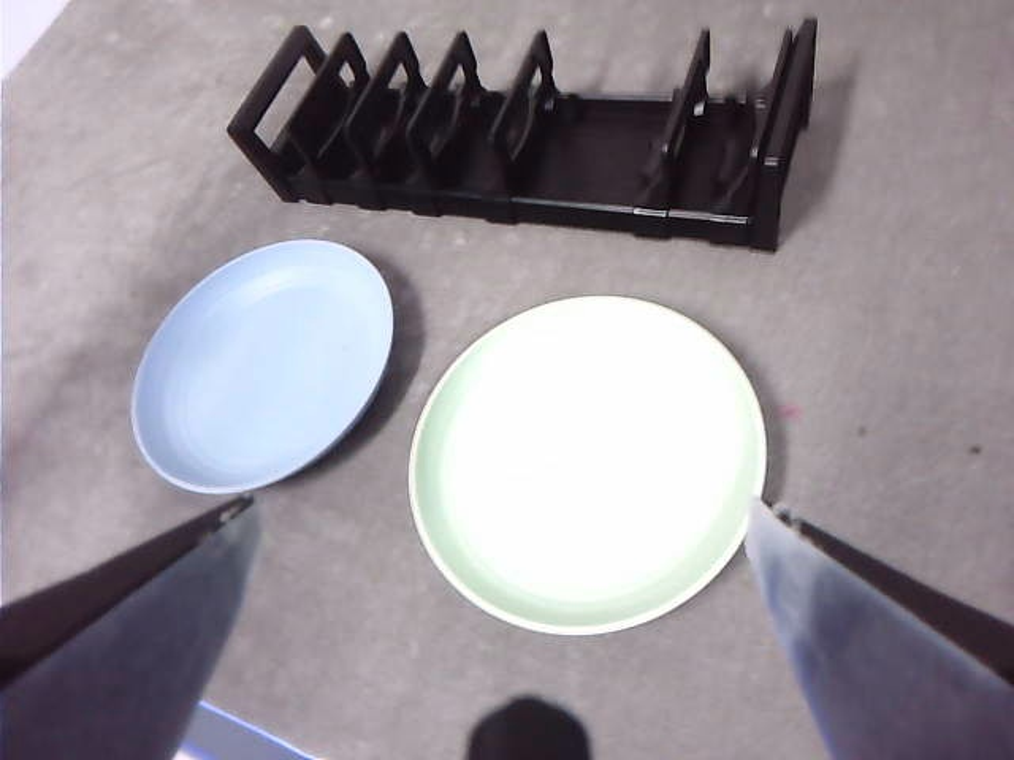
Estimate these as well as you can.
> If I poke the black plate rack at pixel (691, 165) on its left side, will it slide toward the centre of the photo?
no
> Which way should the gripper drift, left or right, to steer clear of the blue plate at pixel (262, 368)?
right
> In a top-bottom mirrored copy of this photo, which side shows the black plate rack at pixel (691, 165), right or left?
right
